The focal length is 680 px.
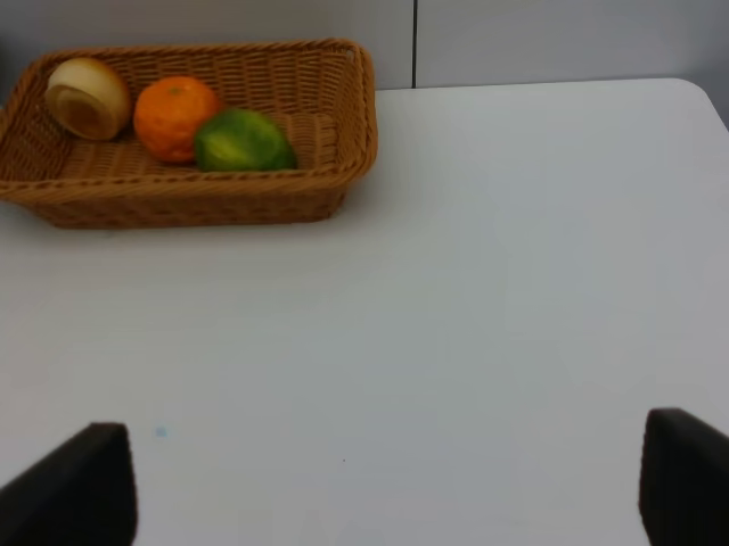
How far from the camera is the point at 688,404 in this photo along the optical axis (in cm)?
42.3

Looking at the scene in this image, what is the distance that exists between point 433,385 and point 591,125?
1.035 ft

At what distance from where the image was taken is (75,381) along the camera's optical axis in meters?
0.45

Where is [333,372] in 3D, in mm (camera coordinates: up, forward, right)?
(-62, 448, -19)

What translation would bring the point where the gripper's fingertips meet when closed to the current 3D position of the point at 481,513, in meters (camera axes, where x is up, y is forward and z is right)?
(-0.100, 0.262, 0.061)

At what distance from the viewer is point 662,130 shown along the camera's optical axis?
609 millimetres

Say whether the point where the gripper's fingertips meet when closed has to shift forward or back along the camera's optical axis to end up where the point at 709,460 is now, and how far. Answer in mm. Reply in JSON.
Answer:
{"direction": "back", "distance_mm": 23}

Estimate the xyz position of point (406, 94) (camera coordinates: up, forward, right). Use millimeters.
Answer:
(176, 663, 42)

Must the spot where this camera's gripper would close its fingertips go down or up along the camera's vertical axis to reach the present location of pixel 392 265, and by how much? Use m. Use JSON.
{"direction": "up", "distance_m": 0.040}

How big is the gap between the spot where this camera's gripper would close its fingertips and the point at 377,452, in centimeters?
29.8

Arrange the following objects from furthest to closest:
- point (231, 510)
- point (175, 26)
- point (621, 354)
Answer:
point (175, 26) > point (621, 354) > point (231, 510)

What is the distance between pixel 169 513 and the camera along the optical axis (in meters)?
0.39

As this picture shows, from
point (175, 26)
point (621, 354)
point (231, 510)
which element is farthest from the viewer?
point (175, 26)

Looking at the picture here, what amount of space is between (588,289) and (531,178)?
12.6 centimetres

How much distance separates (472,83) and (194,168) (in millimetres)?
280

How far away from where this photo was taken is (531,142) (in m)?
0.60

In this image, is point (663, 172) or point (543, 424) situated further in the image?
point (663, 172)

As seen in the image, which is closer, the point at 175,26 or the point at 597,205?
the point at 597,205

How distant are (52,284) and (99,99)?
159 mm

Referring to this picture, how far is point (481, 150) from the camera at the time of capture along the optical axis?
23.69 inches

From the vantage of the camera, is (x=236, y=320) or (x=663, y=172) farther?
(x=663, y=172)

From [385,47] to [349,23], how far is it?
41mm

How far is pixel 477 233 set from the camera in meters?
0.53

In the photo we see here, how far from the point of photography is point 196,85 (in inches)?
22.37

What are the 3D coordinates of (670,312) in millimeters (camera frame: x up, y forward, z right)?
(-23, 472, 210)

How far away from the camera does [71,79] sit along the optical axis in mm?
552
